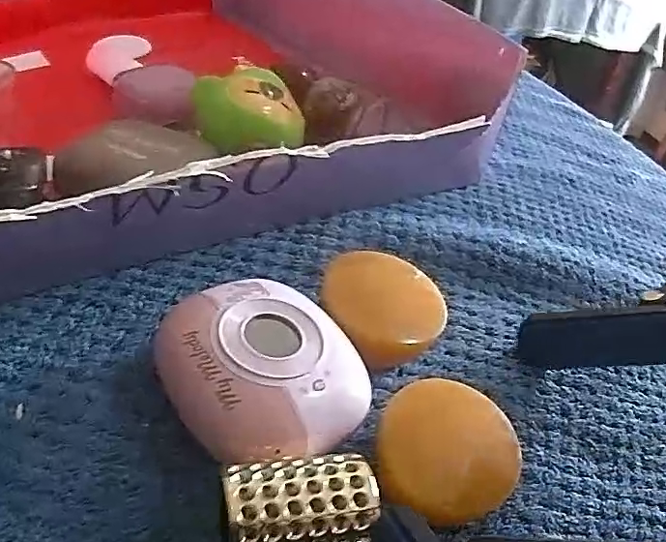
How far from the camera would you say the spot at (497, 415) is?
147 mm.

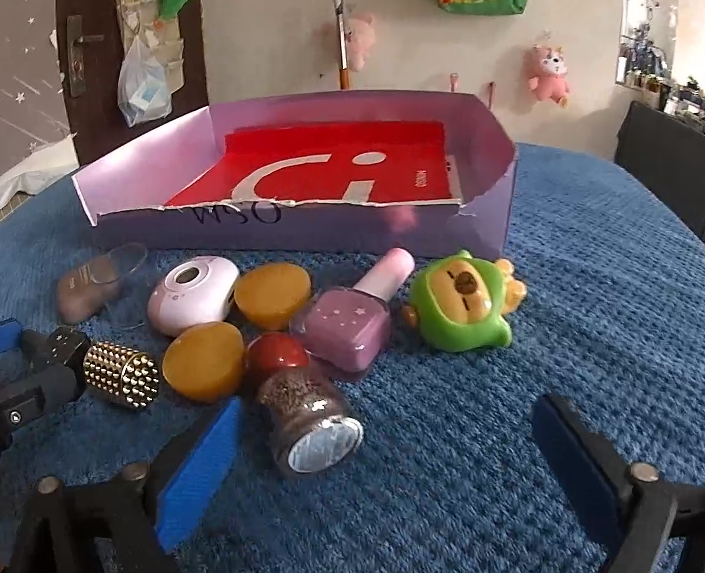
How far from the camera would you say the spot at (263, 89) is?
1358 mm.

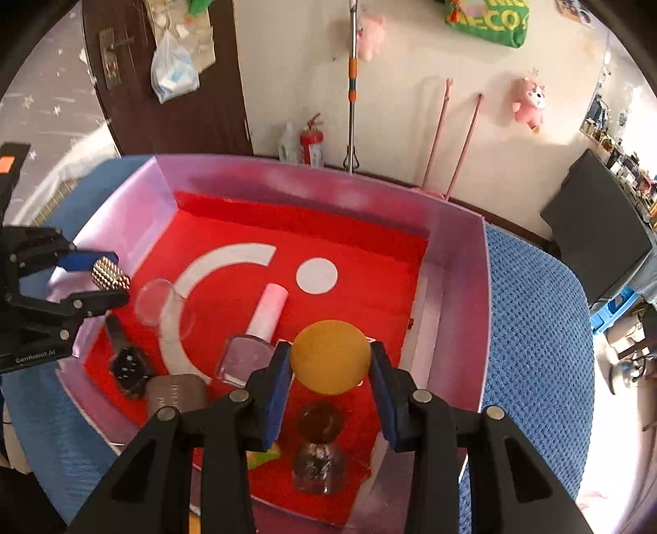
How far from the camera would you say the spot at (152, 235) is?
226 mm.

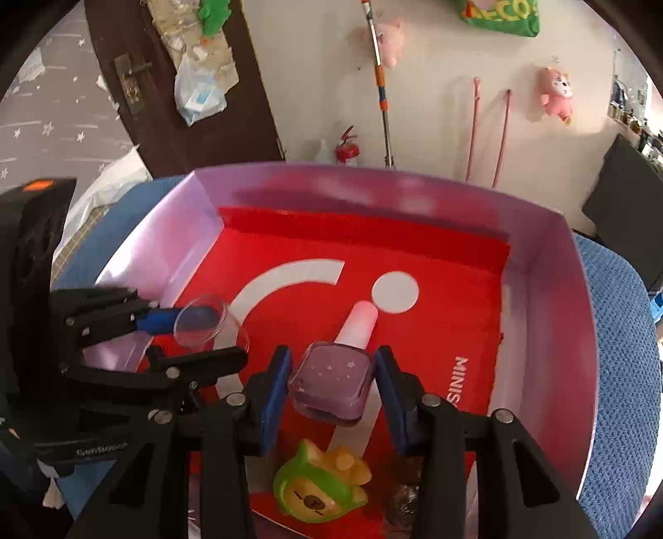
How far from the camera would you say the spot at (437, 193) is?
145 mm.

